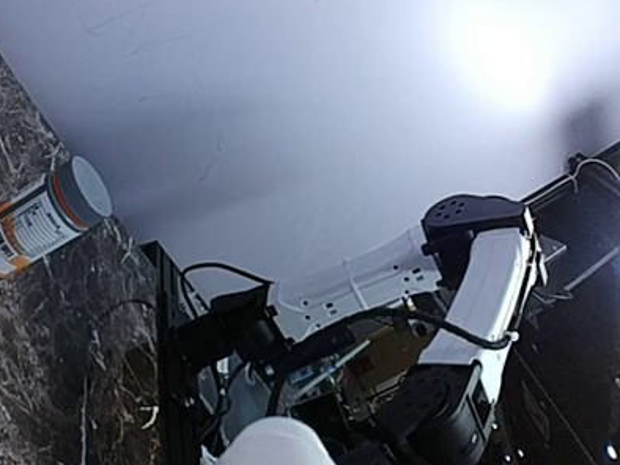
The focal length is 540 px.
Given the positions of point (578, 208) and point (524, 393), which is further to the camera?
point (524, 393)

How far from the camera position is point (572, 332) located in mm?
4552

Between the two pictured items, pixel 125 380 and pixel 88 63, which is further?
pixel 88 63

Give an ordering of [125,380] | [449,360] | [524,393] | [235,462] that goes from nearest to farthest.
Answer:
[235,462] < [449,360] < [125,380] < [524,393]

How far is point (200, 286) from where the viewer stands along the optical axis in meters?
0.91

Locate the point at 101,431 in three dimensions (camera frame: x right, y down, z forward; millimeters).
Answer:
(-173, 171, 413)

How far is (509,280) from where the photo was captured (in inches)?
18.29

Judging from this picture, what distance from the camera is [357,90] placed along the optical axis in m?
0.78

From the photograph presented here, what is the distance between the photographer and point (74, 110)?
69.0cm

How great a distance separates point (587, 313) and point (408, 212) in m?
4.13

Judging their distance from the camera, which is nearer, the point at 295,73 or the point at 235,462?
the point at 235,462

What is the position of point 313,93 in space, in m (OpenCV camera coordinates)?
(0.007, -0.200, 0.764)

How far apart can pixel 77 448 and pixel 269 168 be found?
0.53 m

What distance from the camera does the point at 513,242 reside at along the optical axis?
498mm

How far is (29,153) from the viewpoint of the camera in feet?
1.71

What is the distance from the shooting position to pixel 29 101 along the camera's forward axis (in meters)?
0.58

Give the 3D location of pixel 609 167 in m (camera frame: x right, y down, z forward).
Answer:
(0.539, -0.112, 0.865)

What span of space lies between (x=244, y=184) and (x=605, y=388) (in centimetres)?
464.0

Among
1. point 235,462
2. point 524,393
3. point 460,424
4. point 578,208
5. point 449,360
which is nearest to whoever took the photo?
point 235,462

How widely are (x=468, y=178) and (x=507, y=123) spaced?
0.385ft

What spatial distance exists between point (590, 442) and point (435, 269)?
5.18 meters

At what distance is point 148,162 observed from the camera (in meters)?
0.76

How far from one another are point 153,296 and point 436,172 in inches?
19.56
